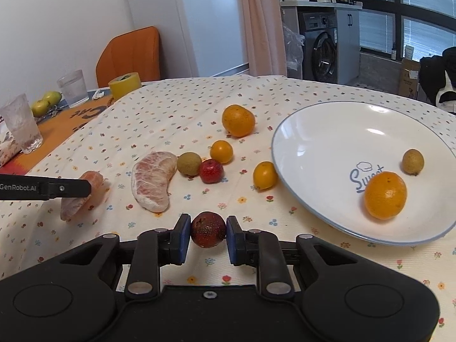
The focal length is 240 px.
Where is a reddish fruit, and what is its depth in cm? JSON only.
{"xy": [207, 226], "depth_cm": 12.7}
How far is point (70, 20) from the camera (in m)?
0.960
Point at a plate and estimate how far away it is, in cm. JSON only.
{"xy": [328, 148], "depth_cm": 23.8}
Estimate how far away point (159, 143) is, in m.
0.327
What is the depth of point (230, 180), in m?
0.243
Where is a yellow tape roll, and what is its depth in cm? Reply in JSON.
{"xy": [128, 82], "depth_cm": 52.3}
